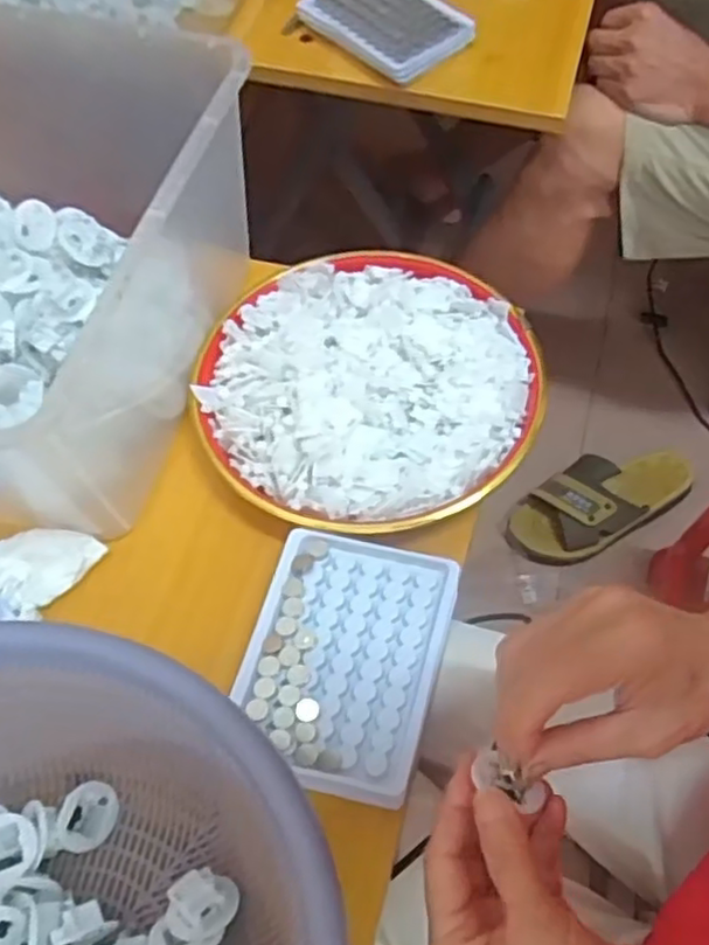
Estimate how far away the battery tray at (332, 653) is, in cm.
40.7
